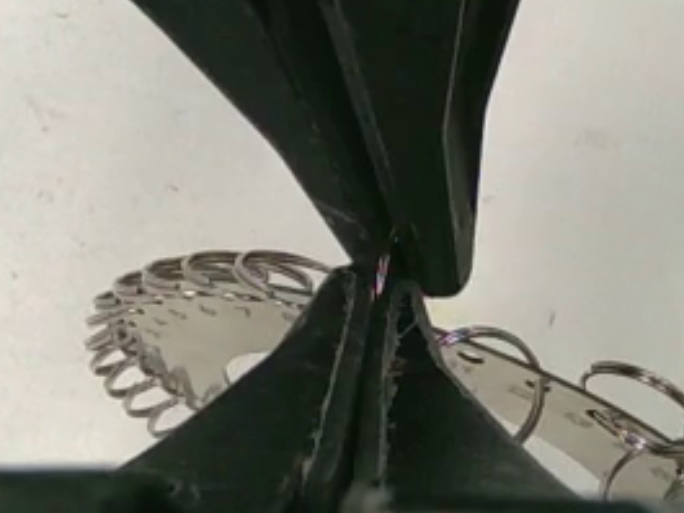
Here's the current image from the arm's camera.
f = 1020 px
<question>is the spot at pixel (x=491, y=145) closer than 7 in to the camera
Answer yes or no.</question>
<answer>no</answer>
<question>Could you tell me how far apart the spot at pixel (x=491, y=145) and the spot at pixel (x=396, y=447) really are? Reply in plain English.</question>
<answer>Roughly 13.8 in in a straight line.</answer>
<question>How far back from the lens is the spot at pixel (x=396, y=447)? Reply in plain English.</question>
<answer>Approximately 3.4 in.</answer>
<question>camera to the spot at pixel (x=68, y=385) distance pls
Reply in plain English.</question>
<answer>Around 15.5 in.</answer>
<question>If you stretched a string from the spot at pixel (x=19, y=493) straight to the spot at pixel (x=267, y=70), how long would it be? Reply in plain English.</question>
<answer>About 3.5 in.</answer>
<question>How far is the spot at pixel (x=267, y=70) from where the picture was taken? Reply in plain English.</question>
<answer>About 4.7 in.</answer>
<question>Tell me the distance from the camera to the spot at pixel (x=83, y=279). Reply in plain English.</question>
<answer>Depth: 16.3 in.</answer>
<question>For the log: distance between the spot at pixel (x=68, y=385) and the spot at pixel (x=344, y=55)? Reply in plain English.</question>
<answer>That's roughly 12.0 in.</answer>
